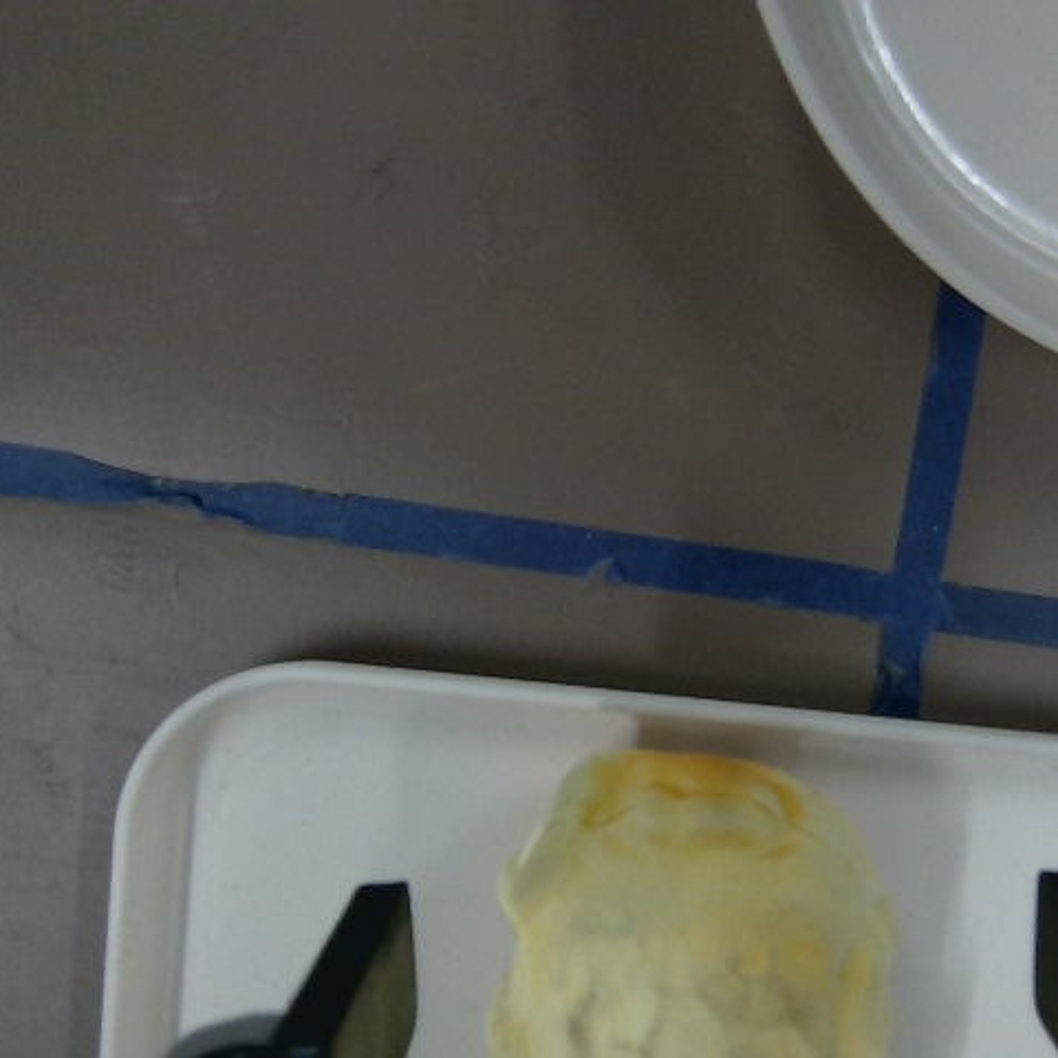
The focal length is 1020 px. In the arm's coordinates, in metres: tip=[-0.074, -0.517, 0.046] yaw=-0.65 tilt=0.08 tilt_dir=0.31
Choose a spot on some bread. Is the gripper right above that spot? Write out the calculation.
Bread: pixel (697, 909)
Spot straight below the gripper: (716, 894)
Gap right in the image ~ -0.003 m
Gap up in the image ~ -0.002 m
Image right, in the arm's axes = (cos(yaw), sin(yaw)) = (cos(-0.65), sin(-0.65)) = (0.796, -0.605)
Image up, in the arm's axes = (-sin(yaw), cos(yaw)) = (0.605, 0.796)
Move = gap right * image right + gap up * image up = -0.003 * (0.796, -0.605) + (-0.002) * (0.605, 0.796) = (-0.004, 0.000) m
New position = tip + move = (-0.074, -0.517) + (-0.004, 0.000) = (-0.078, -0.517) m
Length of the move = sqrt((-0.004)**2 + 0.000**2) = 0.004 m
Lined up (within 0.02 m)? 0.004 < 0.02, so yes
